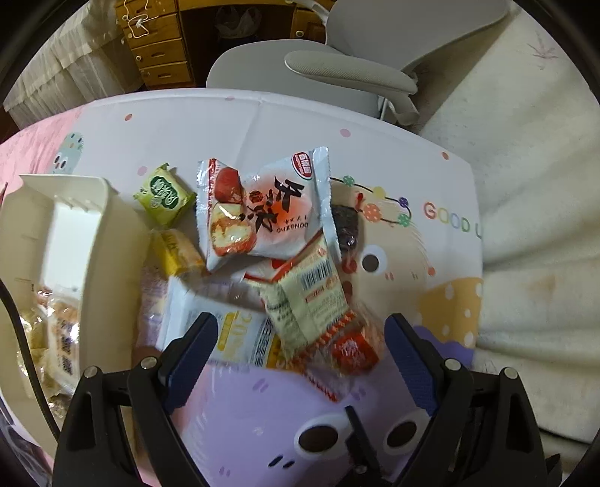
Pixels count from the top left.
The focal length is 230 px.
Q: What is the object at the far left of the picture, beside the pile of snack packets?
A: A cream plastic bin
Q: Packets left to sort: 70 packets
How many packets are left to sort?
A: There are 70 packets left to sort.
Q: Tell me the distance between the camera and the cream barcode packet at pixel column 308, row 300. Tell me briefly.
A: Roughly 6 inches from the viewpoint.
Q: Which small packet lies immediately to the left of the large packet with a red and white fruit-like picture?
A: The small green packet
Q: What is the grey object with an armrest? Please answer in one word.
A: Chair
